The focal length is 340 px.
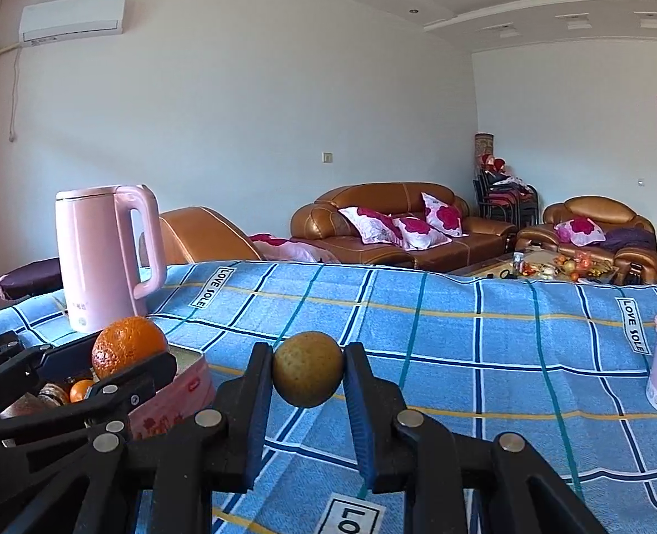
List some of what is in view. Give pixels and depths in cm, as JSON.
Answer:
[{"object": "box", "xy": [184, 382], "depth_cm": 25.6}, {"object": "small brownish-yellow round fruit", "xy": [308, 369], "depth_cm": 10.8}, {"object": "blue checked tablecloth", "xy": [468, 354], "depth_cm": 34.7}]

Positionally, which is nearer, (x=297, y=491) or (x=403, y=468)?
(x=403, y=468)

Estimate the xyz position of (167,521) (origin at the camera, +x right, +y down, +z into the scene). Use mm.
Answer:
(-28, 46, 43)

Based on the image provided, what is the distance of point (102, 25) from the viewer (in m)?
1.485

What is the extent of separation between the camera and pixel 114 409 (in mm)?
109

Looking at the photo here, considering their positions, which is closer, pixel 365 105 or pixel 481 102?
pixel 365 105

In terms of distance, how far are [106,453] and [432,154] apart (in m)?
3.982

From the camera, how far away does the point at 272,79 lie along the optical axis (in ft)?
8.014

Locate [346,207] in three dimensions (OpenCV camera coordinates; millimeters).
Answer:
(147, -475, 2697)

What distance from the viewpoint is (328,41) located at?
2.649 m

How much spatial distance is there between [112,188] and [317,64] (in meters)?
2.794

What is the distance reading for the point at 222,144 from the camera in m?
2.329

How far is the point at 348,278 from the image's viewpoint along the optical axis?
486 mm

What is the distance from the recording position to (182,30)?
192.9cm

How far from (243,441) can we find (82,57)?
2.686 meters

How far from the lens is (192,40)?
199.8cm

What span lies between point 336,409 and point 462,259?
252.9 centimetres
